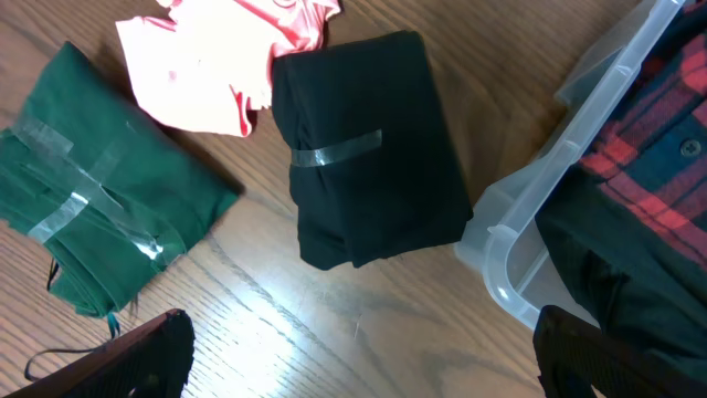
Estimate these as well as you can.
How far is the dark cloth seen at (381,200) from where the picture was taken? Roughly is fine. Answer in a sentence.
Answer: The camera is 27 cm from the dark cloth seen at (381,200).
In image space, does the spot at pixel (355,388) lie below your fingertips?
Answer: Yep.
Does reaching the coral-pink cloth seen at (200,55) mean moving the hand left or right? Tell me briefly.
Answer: Left, I think.
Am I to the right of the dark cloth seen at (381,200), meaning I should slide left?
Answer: nope
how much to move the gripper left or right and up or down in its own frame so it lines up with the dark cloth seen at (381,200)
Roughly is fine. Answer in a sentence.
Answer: To center the dark cloth seen at (381,200) on the tool axis, the gripper moves 2 cm right and 5 cm down.
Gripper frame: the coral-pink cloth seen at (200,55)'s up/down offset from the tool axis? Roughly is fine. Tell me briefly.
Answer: About 5 cm up.
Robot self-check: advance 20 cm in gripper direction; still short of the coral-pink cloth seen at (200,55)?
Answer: yep
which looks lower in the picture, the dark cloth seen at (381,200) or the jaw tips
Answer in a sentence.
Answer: The jaw tips are lower in the picture.
